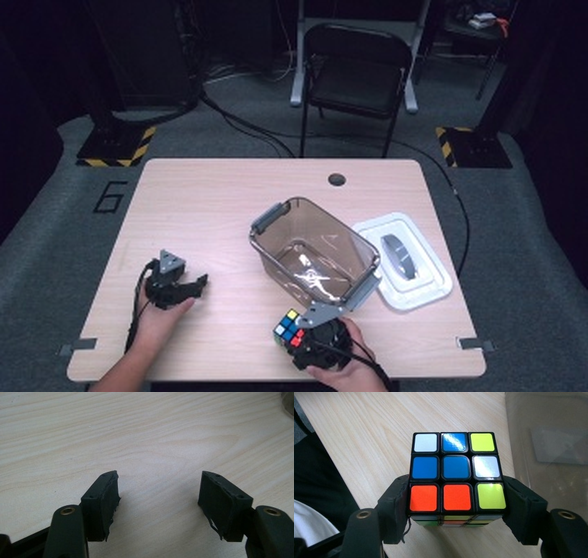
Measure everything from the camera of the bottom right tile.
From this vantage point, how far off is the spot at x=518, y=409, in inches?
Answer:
~7.7 in
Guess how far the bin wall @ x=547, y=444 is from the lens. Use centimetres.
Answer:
~17.3 cm
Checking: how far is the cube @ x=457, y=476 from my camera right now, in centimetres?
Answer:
~8.9 cm
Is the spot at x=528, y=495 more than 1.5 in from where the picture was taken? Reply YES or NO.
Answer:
YES
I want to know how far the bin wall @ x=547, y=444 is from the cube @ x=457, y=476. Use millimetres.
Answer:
~147 mm
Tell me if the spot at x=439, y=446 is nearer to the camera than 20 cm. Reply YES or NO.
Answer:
YES
